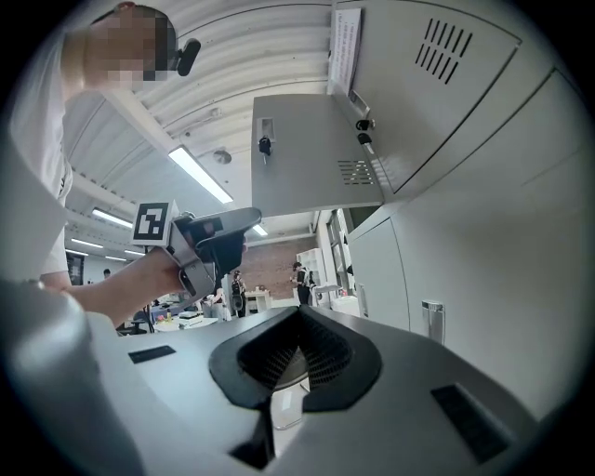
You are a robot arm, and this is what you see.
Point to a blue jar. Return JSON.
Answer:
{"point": null}
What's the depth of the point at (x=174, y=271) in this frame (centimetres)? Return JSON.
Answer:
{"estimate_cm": 14.9}
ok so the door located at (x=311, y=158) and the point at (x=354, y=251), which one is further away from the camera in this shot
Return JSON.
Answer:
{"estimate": "point at (x=354, y=251)"}
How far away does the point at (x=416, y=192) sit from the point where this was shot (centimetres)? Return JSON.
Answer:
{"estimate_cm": 16.1}
